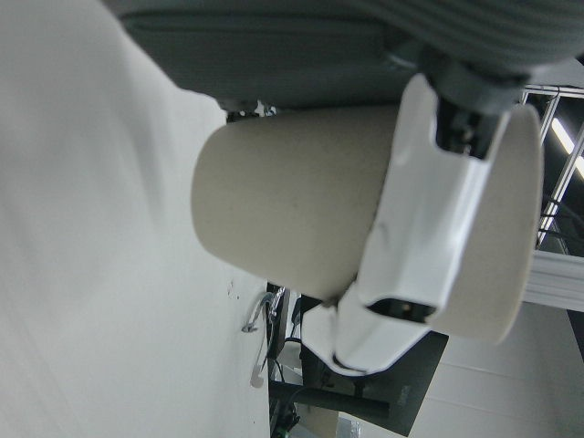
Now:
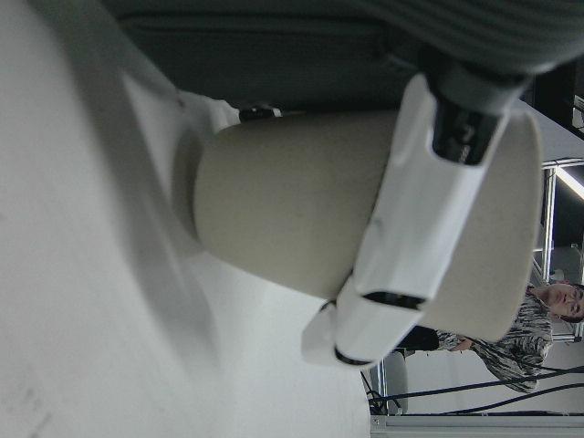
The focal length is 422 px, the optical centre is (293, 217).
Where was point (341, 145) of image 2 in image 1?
moved
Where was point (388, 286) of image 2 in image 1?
moved
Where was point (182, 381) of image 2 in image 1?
out of view
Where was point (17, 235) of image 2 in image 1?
out of view
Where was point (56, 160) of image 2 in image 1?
out of view
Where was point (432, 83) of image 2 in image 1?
on the gripper
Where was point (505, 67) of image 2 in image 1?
on the gripper
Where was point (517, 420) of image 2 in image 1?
hidden
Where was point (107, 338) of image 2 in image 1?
out of view
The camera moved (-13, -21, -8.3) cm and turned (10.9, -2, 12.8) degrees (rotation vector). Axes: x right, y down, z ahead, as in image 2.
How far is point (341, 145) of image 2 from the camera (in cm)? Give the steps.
Match in image 1: it moved, so can't triangulate
Depth by eye ≈ 10.8 cm
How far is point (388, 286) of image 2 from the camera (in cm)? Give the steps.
Match in image 1: it moved, so can't triangulate
Depth by eye ≈ 8.5 cm
